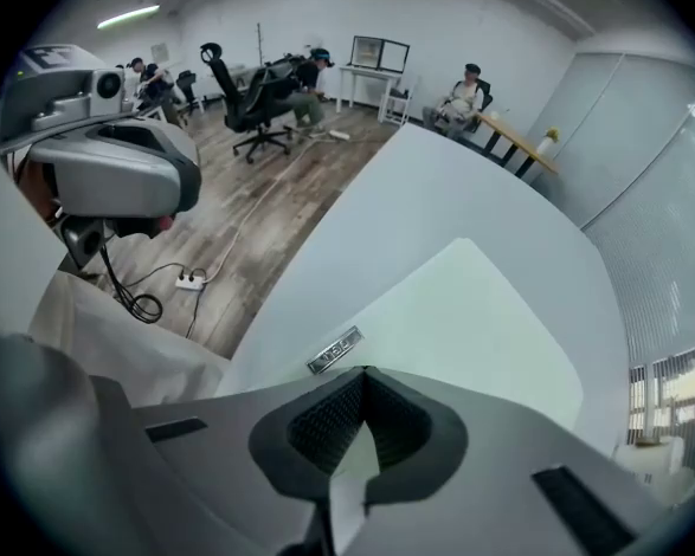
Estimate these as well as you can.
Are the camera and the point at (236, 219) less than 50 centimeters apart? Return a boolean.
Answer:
False
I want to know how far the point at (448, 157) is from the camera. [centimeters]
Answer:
About 37.0 centimeters from the camera.
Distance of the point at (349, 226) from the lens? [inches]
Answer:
9.2 inches, roughly.
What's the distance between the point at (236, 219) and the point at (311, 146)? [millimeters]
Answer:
Around 1138 millimeters.
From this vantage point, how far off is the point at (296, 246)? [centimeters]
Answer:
It's 106.9 centimeters away.
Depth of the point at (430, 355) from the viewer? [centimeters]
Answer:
Around 15.0 centimeters.
